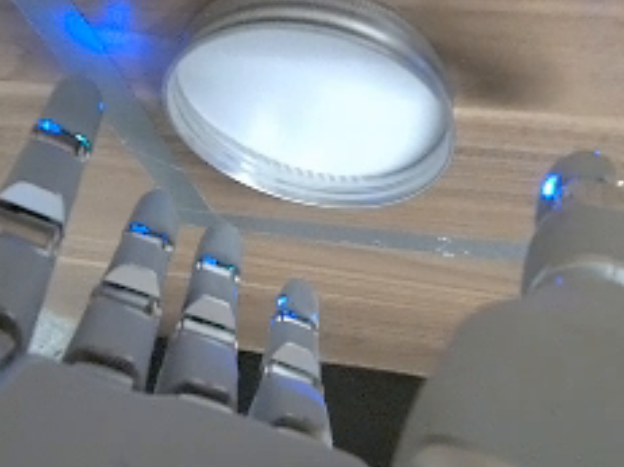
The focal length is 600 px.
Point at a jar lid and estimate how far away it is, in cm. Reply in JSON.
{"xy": [303, 95], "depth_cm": 16.9}
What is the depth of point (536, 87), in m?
0.159
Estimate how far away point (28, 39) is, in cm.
18.3
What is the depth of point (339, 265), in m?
0.303
